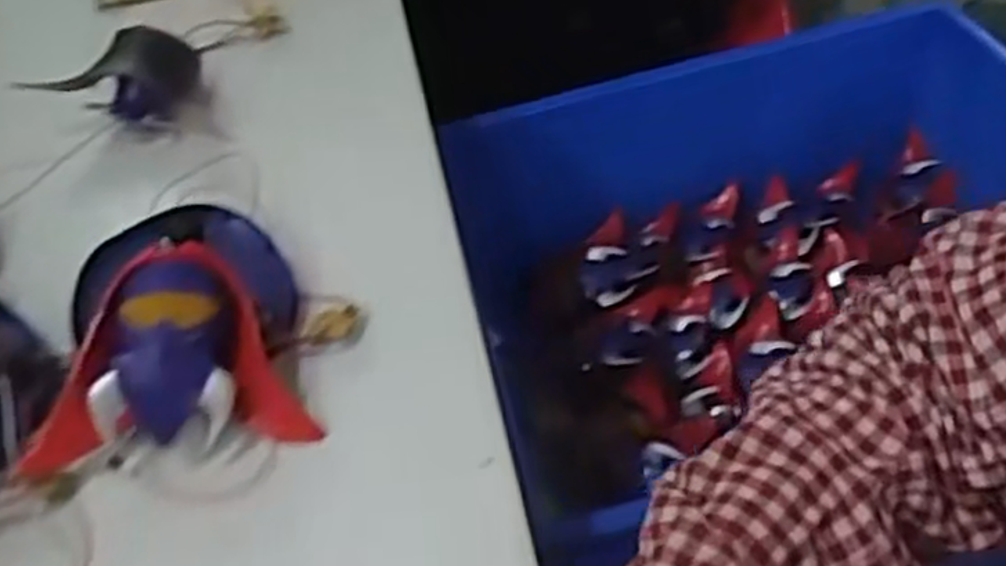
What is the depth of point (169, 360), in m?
0.452
